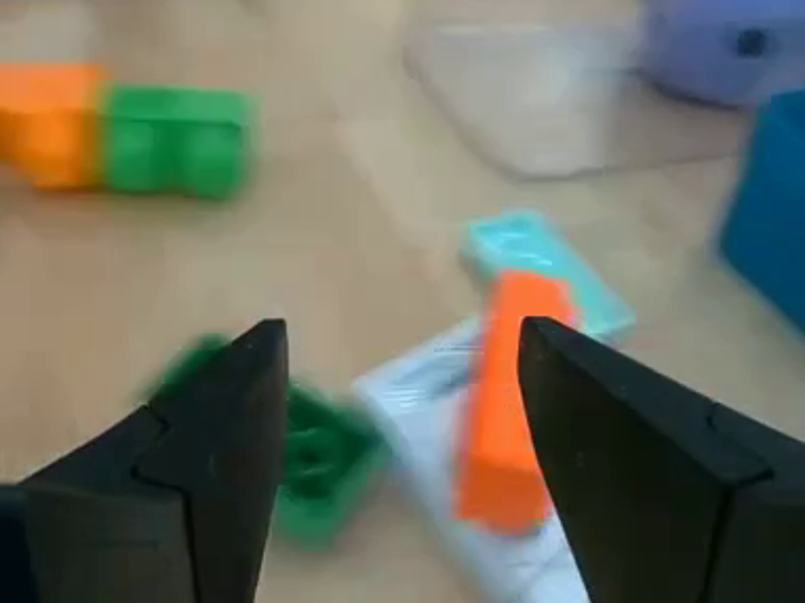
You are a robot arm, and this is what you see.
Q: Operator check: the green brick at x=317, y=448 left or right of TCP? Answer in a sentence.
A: The green brick at x=317, y=448 lies to the gripper's left.
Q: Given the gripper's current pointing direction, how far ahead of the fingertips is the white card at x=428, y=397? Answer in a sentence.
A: Along the tool axis, the white card at x=428, y=397 sits beyond the tool tip by 7.7 cm.
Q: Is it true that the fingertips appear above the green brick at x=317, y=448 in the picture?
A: Yes.
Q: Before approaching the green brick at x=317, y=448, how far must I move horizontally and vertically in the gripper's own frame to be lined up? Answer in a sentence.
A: The in-plane displacement from the gripper axis to the green brick at x=317, y=448 amounts to 1.6 cm left and 6.7 cm down.
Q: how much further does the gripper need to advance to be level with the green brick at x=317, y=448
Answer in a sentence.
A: The forward distance from the fingertips along the approach axis to the green brick at x=317, y=448 is 5.8 cm.
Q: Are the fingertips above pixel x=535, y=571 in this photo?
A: Yes.
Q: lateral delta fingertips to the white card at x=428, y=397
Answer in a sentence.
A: In the left-right direction, the white card at x=428, y=397 is displaced from the claw by 1.7 cm right.
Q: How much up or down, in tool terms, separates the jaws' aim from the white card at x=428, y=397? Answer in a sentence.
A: Seen from the wrist camera, the white card at x=428, y=397 sits off the gripper axis vertically, at 6.3 cm down.
